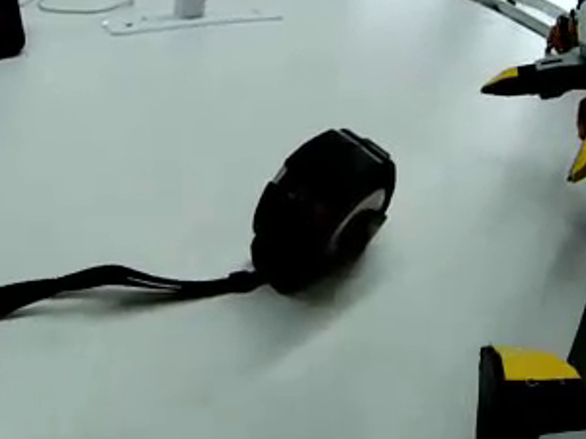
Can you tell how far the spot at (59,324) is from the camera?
7.5 in, roughly.
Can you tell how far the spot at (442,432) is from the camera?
7.8 in, roughly.
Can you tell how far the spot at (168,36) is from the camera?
18.9 in, roughly.
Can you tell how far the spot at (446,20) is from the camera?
39.2 in, roughly.
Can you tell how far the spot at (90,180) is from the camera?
10.6 in, roughly.
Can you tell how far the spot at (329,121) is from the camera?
15.9 in, roughly.
